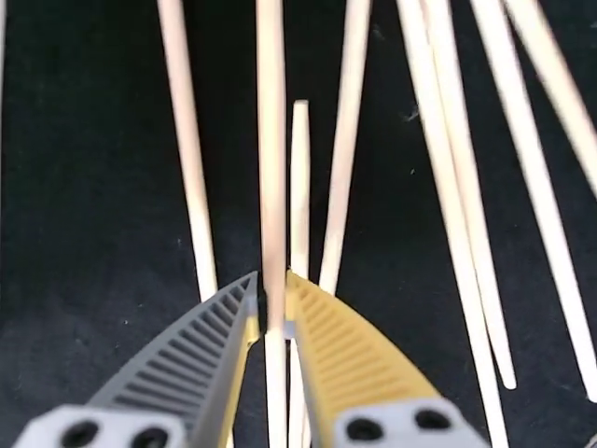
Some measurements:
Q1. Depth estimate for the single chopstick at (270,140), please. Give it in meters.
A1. 0.130 m from the camera.

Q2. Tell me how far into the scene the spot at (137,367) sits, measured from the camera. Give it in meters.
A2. 0.087 m from the camera.

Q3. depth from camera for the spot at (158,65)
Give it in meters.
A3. Somewhere near 0.125 m.

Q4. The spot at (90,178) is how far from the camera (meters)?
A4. Depth: 0.138 m.

